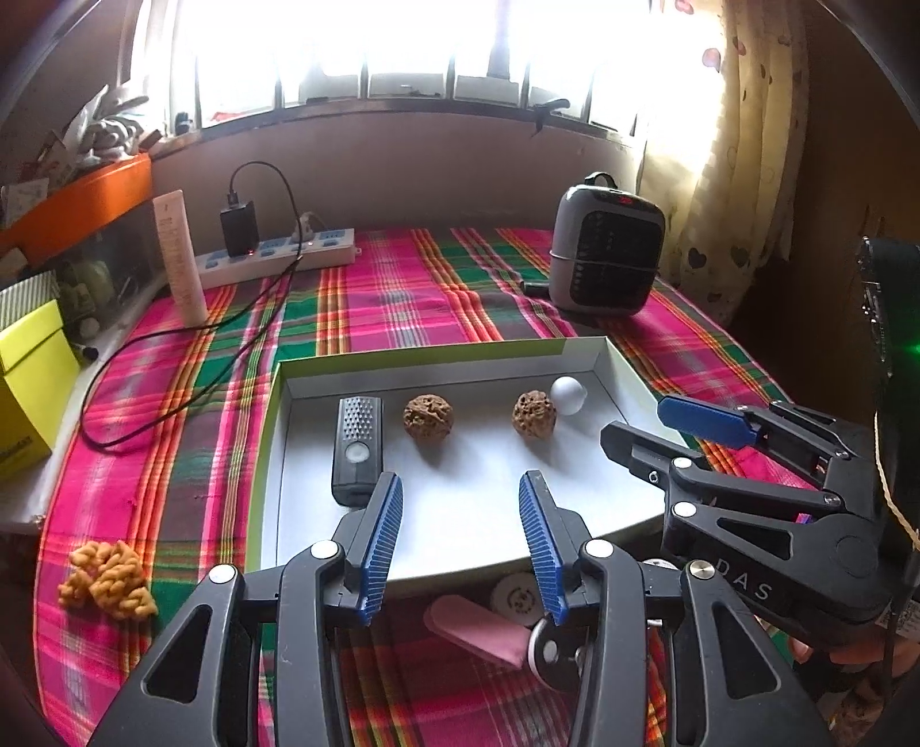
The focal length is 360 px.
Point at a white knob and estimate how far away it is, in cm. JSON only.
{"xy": [568, 394], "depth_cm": 22.8}
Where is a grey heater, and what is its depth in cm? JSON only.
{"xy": [604, 253], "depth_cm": 29.7}
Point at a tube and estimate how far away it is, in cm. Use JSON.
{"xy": [179, 258], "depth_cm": 24.7}
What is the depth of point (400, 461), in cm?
20.5
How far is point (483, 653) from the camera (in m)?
0.12
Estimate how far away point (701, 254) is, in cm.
61.7
